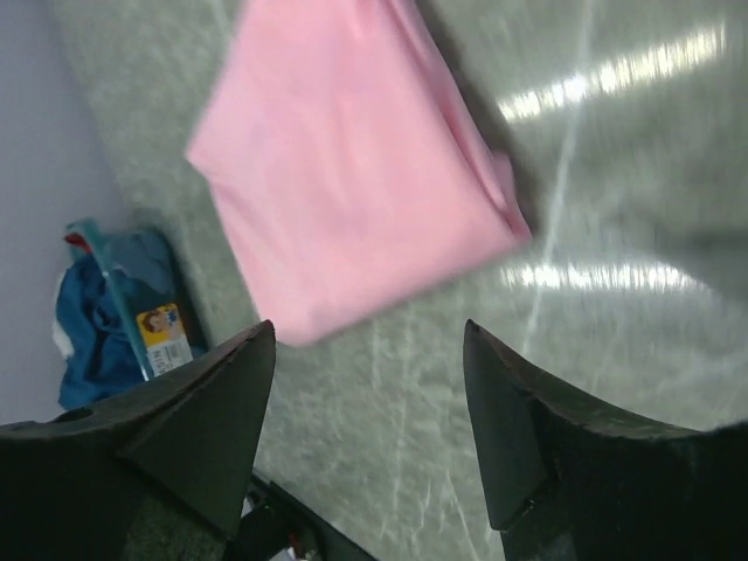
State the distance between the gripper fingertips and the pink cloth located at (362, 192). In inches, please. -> Estimated at 4.1 in.
